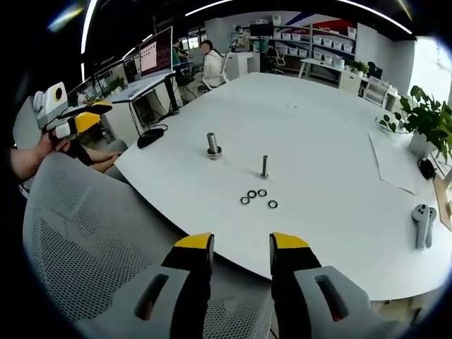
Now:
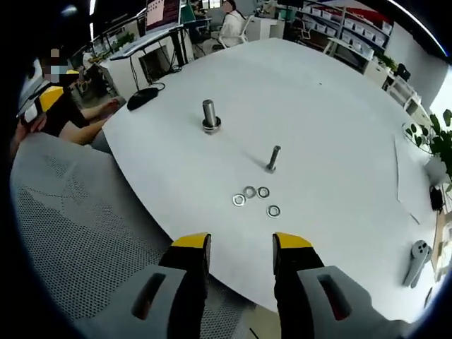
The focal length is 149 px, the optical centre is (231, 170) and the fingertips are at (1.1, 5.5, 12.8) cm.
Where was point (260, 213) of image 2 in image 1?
[262, 207]
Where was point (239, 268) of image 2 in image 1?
[252, 249]
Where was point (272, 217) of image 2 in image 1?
[272, 209]
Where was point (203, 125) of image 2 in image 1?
[208, 153]
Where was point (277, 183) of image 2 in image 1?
[271, 185]
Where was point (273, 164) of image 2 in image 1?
[265, 171]
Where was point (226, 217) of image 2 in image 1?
[236, 214]
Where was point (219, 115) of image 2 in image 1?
[219, 144]
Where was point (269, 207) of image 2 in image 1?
[269, 202]
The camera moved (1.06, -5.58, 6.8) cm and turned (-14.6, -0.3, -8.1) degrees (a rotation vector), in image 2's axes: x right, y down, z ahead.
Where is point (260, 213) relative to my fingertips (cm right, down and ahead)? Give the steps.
Same point in image 1: (262, 207)
Lens distortion: small
Corrected for the turn = (262, 207) rotated by (14.6, 0.3, 8.1) degrees = (259, 172)
Shift in y = 172 - 213 = -41 px
Pixels from centre = 172 - 170 = 2 px
Depth = (focal length · move down - pixels from centre · move ahead) / shift = (149 · (-5.58) - 2 · 6.8) / (-41) = (-831.42 - 13.6) / (-41) = -845.02 / (-41) = 20.6 cm
Right of the camera ≈ 4.1 cm
Down from the camera ≈ 6.3 cm
From the fingertips = (right, down, depth) - fingertips = (4.1, 6.3, 20.6) - (1.1, 5.5, 12.8) = (3.0, 0.8, 7.8) cm
Would the fingertips close on that exact spot? no
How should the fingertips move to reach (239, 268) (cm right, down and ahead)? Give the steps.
Same point in image 1: (252, 249)
Lens distortion: too large to triangulate
Depth ≈ 17.7 cm
Right of the camera ≈ 1.0 cm
Down from the camera ≈ 13.8 cm
From the fingertips = (right, down, depth) - fingertips = (1.0, 13.8, 17.7) - (1.1, 5.5, 12.8) = (-0.1, 8.3, 4.9) cm
Would the fingertips close on that exact spot? no
